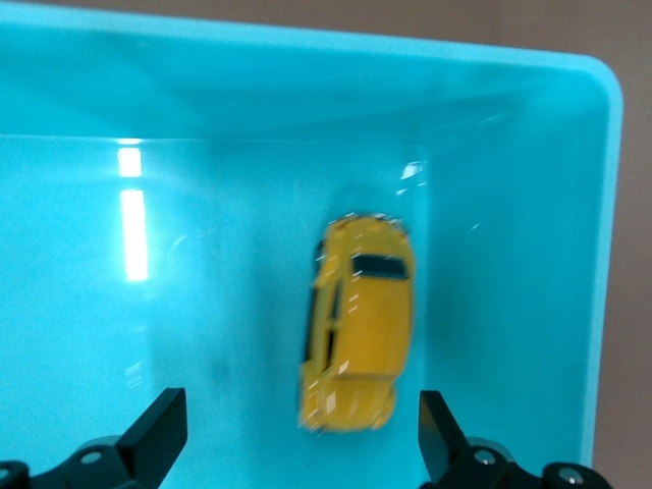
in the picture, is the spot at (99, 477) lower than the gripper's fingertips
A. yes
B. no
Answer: A. yes
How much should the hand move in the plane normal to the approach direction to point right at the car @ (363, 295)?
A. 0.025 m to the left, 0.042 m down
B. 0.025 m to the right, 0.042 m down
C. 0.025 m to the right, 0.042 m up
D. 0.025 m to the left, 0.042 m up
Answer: C. 0.025 m to the right, 0.042 m up
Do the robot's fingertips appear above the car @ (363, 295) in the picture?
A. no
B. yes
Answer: A. no
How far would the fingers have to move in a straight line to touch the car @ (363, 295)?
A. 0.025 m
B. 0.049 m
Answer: B. 0.049 m
